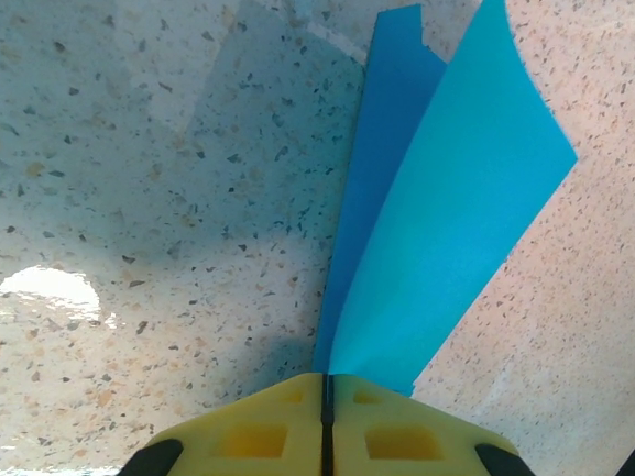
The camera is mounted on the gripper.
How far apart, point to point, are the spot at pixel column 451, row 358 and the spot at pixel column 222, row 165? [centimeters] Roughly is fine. 16 cm
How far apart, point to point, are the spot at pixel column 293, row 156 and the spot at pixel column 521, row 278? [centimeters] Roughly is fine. 15 cm
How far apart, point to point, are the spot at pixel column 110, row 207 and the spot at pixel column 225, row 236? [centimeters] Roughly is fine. 3 cm
